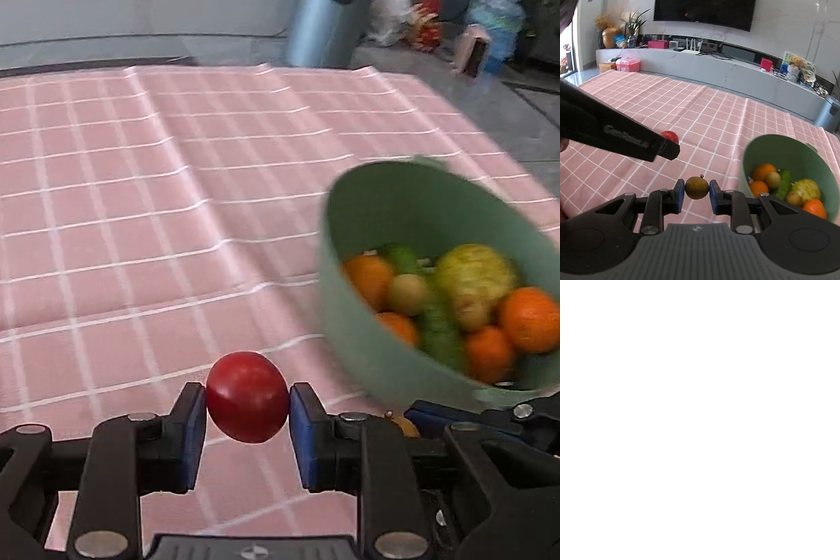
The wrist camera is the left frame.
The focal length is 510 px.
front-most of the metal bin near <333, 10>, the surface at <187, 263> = surface at <187, 263>
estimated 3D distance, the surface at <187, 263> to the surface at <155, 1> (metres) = 1.499
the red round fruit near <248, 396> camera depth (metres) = 0.149
